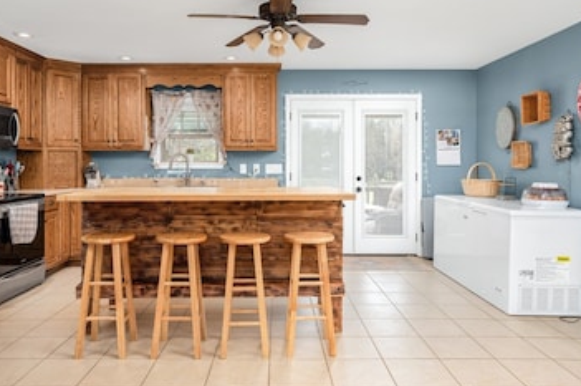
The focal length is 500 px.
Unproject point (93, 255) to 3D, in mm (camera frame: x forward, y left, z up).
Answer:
(3105, 1247, -397)

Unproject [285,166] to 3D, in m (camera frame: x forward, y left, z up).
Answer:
(6.18, 0.07, 0.33)

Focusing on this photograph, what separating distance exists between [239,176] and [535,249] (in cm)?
347

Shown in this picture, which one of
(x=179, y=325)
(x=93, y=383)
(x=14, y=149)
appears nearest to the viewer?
(x=93, y=383)

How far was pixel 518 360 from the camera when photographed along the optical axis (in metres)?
3.04

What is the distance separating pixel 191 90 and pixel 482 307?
13.2 feet

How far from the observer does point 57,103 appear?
5581 mm

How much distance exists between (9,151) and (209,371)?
11.9 feet

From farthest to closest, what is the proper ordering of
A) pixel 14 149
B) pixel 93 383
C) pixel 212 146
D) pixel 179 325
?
pixel 212 146
pixel 14 149
pixel 179 325
pixel 93 383

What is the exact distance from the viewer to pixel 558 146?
172 inches

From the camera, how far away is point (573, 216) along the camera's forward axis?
3.87m

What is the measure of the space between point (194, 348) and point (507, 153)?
13.5 ft

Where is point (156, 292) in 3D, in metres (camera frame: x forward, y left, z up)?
(3.36, 0.92, -0.68)

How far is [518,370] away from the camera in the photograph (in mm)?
2891

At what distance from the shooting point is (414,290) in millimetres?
4649

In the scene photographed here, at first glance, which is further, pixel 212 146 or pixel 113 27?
pixel 212 146

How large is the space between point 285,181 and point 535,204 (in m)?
2.99

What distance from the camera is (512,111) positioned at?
5.34m

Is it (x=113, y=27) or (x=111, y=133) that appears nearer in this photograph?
(x=113, y=27)

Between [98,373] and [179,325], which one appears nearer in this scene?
[98,373]

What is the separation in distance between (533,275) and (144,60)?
4519mm

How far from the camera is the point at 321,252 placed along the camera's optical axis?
307 cm

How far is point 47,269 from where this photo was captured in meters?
5.01
